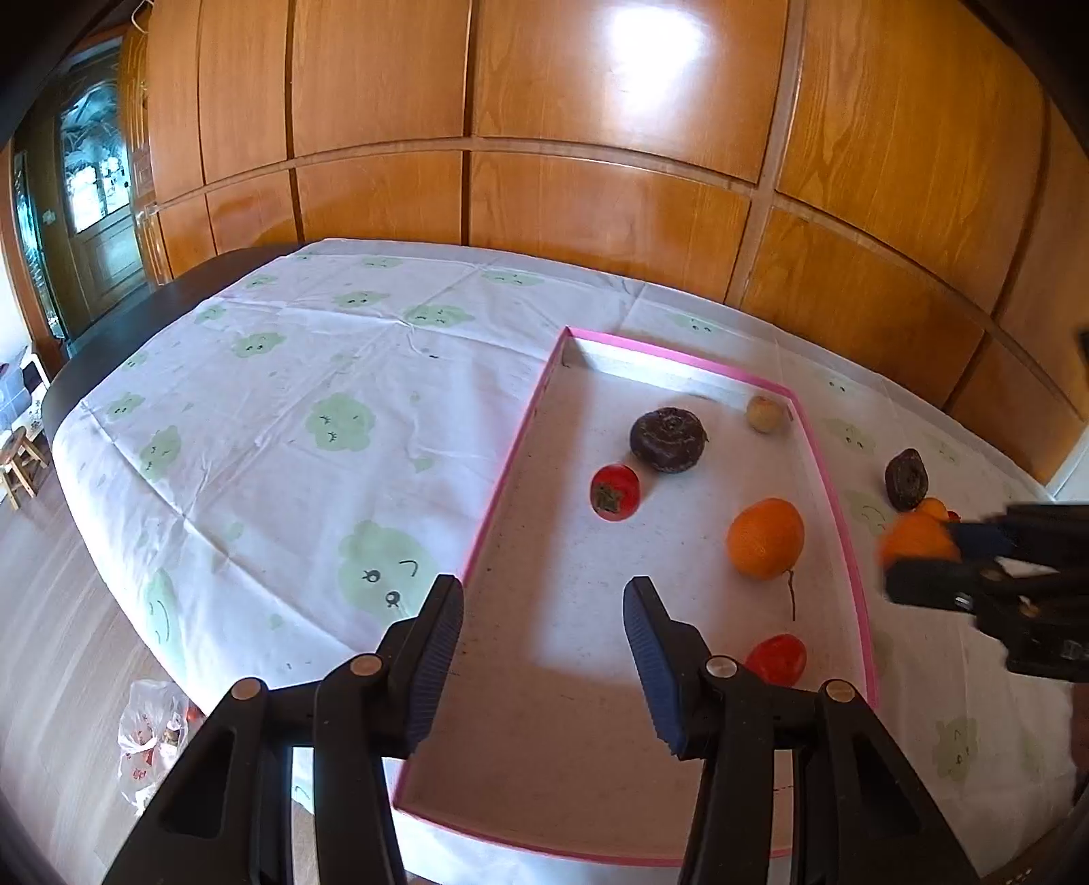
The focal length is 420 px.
Question: How does the dark wrinkled fruit at <667, 438> compare with the red tomato at <776, 659> in distance from the camera? Answer farther or closer.
Answer: farther

Question: Does the dark wrinkled fruit at <667, 438> span less than 7 centimetres in width?
Answer: yep

Question: Using the dark wrinkled fruit at <667, 438> as the origin, is the red tomato at <776, 659> up or down along the image's vertical axis?
Answer: down

